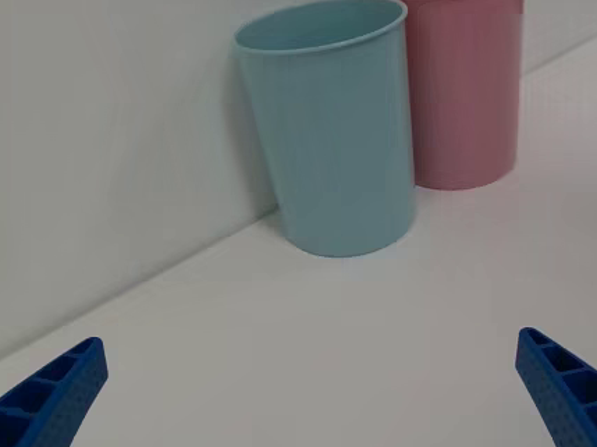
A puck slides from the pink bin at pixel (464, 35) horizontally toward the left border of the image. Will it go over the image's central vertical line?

yes

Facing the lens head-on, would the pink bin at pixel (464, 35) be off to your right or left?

left

